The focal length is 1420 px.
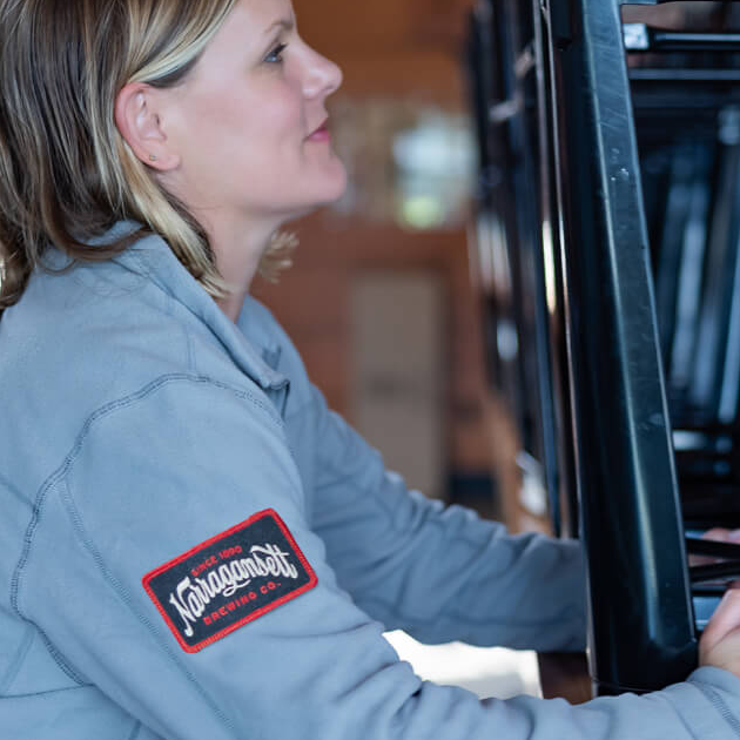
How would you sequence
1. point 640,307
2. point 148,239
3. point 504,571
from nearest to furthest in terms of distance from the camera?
point 640,307 → point 148,239 → point 504,571

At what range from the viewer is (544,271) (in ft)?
4.21

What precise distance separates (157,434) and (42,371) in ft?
0.36

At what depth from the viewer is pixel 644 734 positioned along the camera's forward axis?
0.75 m

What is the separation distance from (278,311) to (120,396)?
648 centimetres

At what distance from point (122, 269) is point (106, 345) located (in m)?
0.09

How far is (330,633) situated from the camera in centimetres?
79

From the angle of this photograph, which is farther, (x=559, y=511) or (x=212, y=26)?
(x=559, y=511)

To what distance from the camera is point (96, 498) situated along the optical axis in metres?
0.83

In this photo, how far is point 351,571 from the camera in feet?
4.29

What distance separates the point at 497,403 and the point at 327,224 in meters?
3.71

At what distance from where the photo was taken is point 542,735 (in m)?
0.76

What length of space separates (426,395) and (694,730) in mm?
6207

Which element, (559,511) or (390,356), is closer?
(559,511)

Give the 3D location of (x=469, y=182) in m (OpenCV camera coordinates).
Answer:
(0.51, -0.97, 7.36)

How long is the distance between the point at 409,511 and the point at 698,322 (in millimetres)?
1465

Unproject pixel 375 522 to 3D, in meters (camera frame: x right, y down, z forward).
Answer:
(0.00, 0.14, 1.32)

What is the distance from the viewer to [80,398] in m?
0.86

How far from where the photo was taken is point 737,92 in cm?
172

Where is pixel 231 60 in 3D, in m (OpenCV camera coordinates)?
(-0.10, -0.23, 1.05)

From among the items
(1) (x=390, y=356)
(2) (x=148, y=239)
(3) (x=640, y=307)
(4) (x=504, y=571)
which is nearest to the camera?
(3) (x=640, y=307)

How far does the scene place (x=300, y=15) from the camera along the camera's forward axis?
23.0 ft

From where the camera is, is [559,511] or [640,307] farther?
[559,511]
